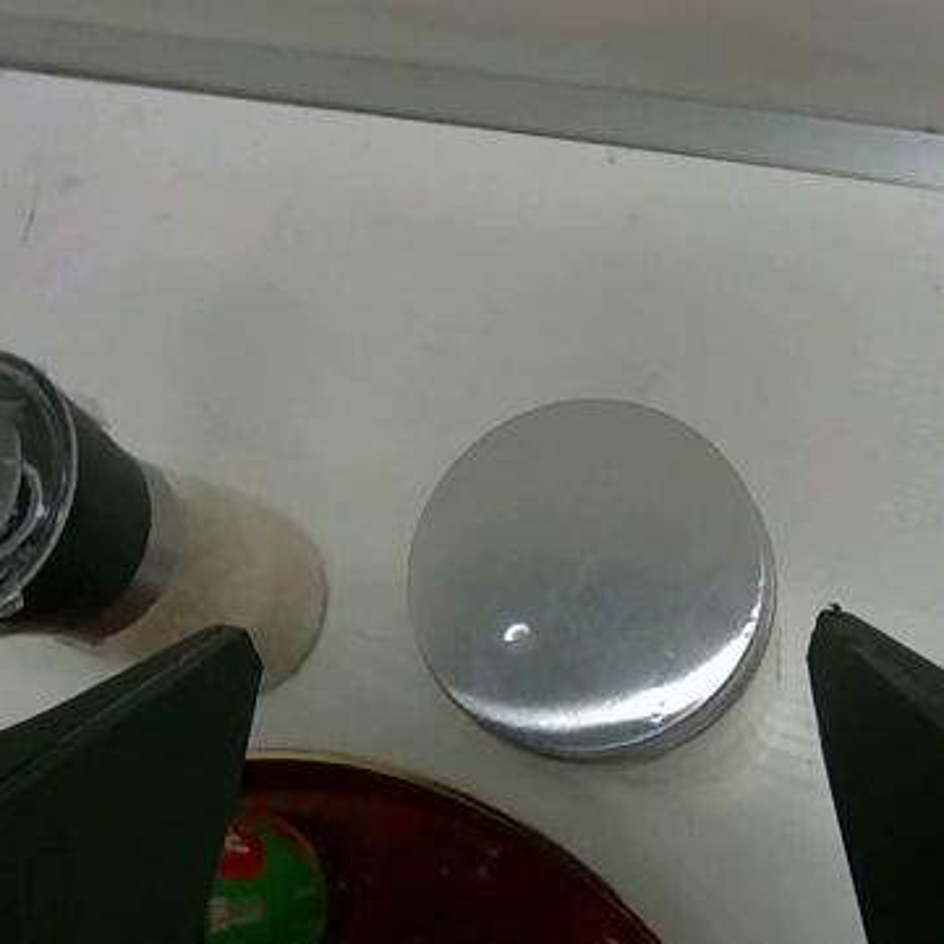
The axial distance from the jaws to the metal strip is 284 millimeters.
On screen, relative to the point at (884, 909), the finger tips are higher.
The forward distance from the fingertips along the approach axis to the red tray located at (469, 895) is 22 millimeters.
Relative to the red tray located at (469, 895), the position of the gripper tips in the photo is higher.
